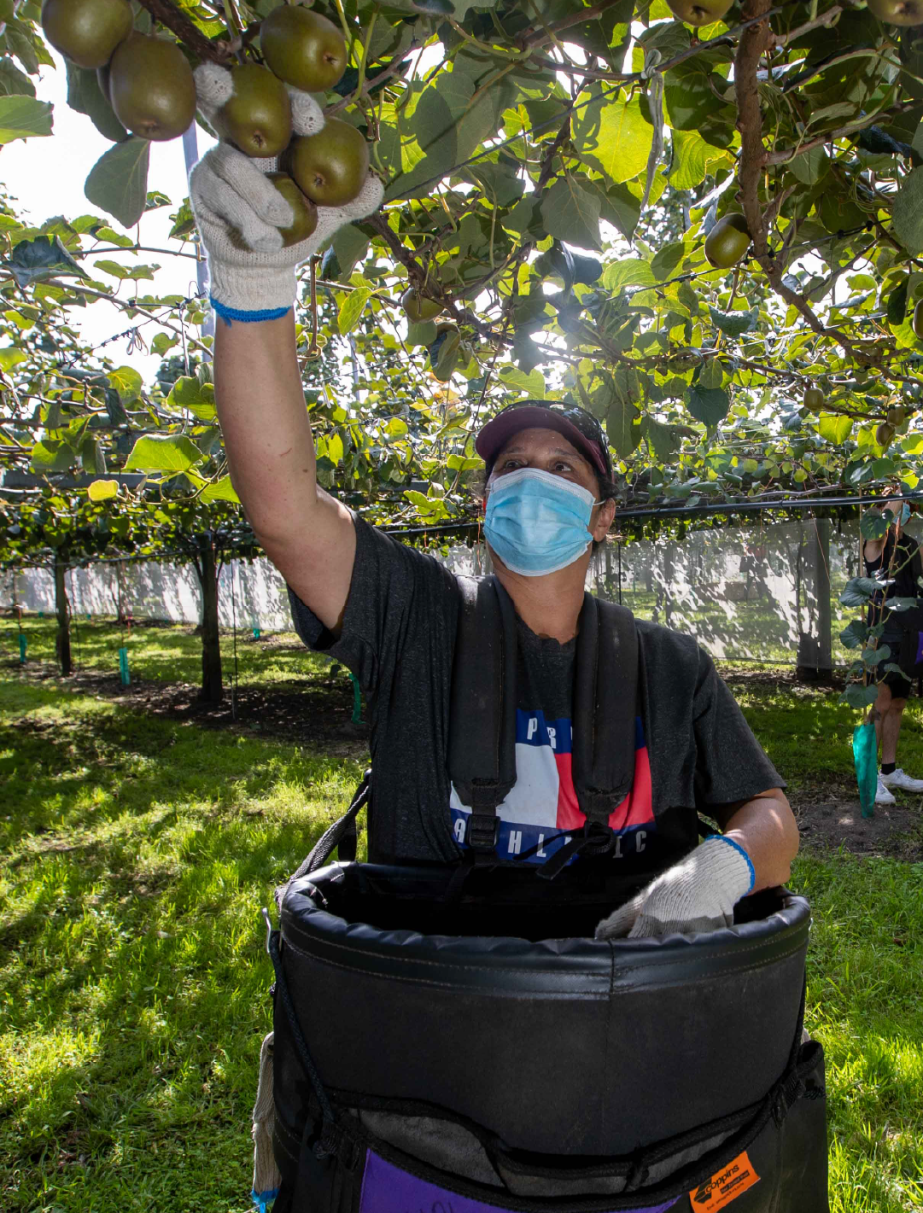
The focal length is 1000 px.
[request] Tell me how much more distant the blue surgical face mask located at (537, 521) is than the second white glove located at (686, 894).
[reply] 334 millimeters
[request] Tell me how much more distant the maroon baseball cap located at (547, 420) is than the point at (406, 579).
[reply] 192 millimeters
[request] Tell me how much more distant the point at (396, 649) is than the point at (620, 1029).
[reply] 399 millimeters
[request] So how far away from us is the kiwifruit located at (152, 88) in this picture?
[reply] 658 millimeters
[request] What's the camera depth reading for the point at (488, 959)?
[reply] 717 millimeters
